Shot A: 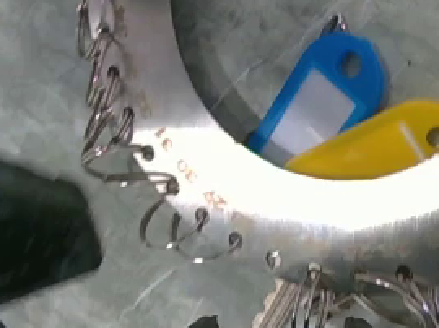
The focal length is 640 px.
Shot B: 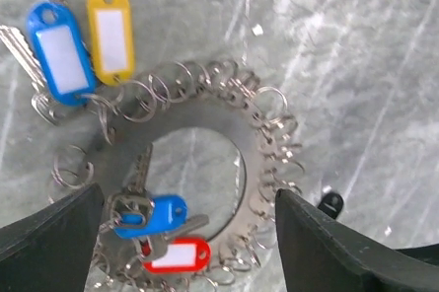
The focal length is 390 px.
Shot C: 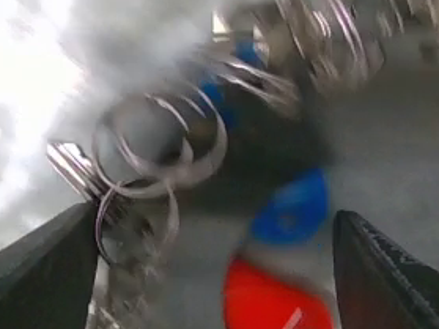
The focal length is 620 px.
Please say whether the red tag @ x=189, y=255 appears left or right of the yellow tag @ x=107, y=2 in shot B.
right

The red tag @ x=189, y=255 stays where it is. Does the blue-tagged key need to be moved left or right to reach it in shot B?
right

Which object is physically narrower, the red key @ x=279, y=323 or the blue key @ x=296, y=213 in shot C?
the blue key

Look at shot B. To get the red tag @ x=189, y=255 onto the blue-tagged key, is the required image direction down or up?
up

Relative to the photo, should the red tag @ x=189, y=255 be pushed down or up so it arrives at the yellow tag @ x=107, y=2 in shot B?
up

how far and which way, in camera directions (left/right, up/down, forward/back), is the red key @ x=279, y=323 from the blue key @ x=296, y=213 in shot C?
left: 0.3 centimeters; down: 3.0 centimeters; forward: 1.1 centimeters

